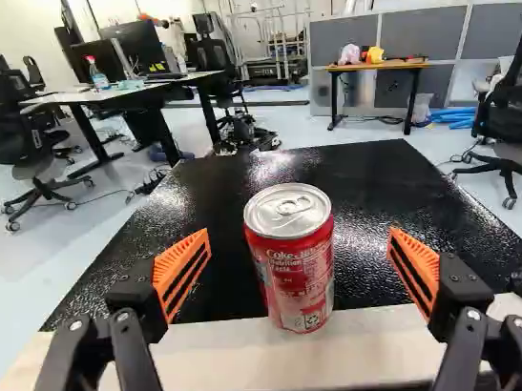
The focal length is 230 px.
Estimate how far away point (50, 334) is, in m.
0.187
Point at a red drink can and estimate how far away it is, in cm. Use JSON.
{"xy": [301, 271], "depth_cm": 13.5}
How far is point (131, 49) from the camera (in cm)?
183.5
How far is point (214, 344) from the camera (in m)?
0.173
